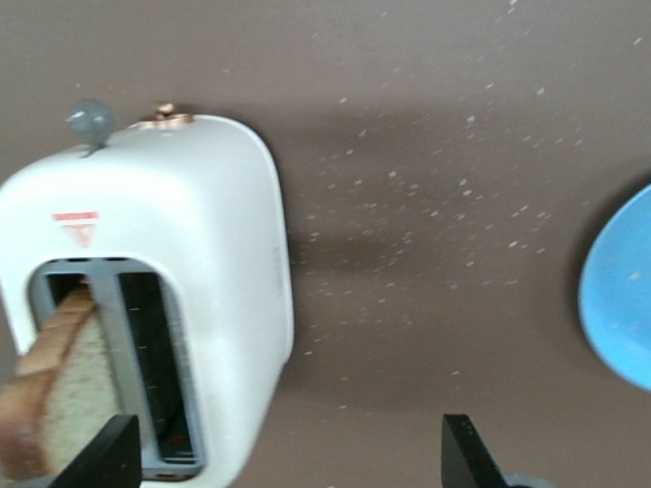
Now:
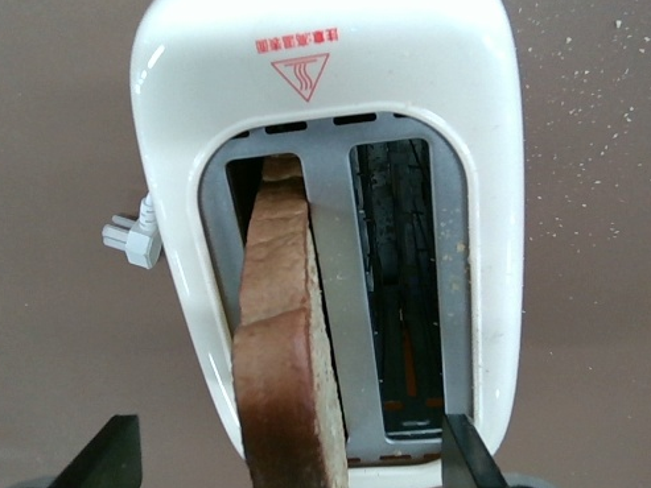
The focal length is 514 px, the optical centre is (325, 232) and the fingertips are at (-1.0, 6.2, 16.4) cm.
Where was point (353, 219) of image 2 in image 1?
[122, 315]
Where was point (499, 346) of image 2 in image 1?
[216, 403]
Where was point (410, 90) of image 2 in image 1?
[140, 247]
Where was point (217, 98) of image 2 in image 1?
[34, 241]
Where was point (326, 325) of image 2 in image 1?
[113, 379]
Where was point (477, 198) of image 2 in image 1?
[187, 311]
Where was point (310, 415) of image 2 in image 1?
[34, 430]
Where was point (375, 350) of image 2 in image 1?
[149, 399]
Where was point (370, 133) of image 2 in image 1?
[125, 267]
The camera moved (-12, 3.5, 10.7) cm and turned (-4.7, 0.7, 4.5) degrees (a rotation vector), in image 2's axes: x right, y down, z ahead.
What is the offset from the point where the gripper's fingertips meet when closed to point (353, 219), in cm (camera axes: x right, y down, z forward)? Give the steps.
In image 1: (122, 315)
Lens distortion: small
Corrected for the turn = (122, 315) rotated by (4.7, -0.7, -4.5) degrees = (122, 288)
Parallax in x = 122 - 353 = -231 px
Pixels from centre = 122 - 325 = -203 px
Depth = (focal length × move right - pixels from centre × move ahead) / parallax = (514 × (-12) - (-203) × 10.7) / (-231) = (-6168 - (-2172.1)) / (-231) = -3995.9 / (-231) = 17.3 cm
Right of the camera = (x - centre x) × depth / focal length = (353 - 325) × 17.3 / 514 = 0.9 cm
Down from the camera = (y - centre y) × depth / focal length = (219 - 232) × 17.3 / 514 = -0.4 cm
From the fingertips = (right, down, depth) - fingertips = (0.9, -0.4, 17.3) - (-1.0, 6.2, 16.4) = (1.9, -6.6, 0.9) cm
Between the fingers? no
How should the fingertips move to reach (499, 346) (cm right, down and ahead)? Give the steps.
In image 1: (216, 403)
Lens distortion: small
Corrected for the turn = (216, 403) rotated by (4.7, -0.7, -4.5) degrees = (224, 366)
Parallax in x = 224 - 499 = -275 px
Pixels from centre = 224 - 325 = -101 px
Depth = (focal length × move right - pixels from centre × move ahead) / parallax = (514 × (-12) - (-101) × 10.7) / (-275) = (-6168 - (-1080.7)) / (-275) = -5087.3 / (-275) = 18.5 cm
Right of the camera = (x - centre x) × depth / focal length = (499 - 325) × 18.5 / 514 = 6.3 cm
Down from the camera = (y - centre y) × depth / focal length = (346 - 232) × 18.5 / 514 = 4.1 cm
From the fingertips = (right, down, depth) - fingertips = (6.3, 4.1, 18.5) - (-1.0, 6.2, 16.4) = (7.3, -2.1, 2.1) cm
Between the fingers? no
